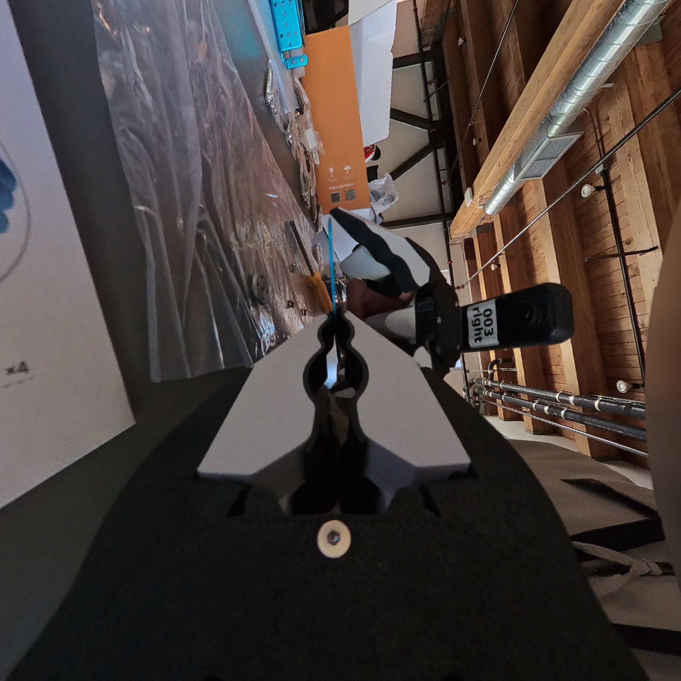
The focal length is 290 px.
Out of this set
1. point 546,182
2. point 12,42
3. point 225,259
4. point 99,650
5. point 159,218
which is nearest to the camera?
point 99,650

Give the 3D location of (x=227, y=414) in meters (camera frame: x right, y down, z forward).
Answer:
(-0.031, 0.020, 0.078)

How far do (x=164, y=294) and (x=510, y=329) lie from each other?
0.234 m

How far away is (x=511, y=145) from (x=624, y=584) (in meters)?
4.766

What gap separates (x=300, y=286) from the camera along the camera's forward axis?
0.291m

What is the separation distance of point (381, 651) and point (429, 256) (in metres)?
0.243

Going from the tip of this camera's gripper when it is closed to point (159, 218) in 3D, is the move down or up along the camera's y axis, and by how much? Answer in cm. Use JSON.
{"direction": "up", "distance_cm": 2.7}

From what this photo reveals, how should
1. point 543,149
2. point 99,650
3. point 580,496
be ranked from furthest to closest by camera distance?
point 543,149 > point 580,496 > point 99,650

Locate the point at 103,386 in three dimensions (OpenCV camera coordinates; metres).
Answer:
(-0.059, 0.011, 0.071)

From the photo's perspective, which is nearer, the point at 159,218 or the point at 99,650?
the point at 99,650

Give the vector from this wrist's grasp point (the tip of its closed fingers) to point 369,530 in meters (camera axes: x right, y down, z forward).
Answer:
(0.005, 0.048, -0.102)

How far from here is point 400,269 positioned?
220mm

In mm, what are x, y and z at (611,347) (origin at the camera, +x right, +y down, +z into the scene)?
(3051, 82, 3215)

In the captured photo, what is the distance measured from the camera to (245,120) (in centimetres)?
18.9

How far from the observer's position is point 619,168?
257.8cm

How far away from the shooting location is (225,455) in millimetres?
68

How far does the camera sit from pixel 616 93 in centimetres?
252.9

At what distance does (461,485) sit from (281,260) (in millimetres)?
214

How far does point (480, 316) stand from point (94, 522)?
266 millimetres

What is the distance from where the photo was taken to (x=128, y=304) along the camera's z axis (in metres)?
0.082

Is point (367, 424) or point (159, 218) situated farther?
point (159, 218)

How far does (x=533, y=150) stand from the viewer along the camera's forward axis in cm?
304.3

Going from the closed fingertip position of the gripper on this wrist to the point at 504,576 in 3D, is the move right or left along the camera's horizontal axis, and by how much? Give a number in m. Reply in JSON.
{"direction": "right", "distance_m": 0.026}

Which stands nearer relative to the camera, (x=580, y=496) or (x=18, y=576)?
(x=18, y=576)

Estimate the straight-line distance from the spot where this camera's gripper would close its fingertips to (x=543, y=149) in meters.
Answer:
4.013

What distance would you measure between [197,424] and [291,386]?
27 mm

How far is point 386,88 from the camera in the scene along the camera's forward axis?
75.9 centimetres
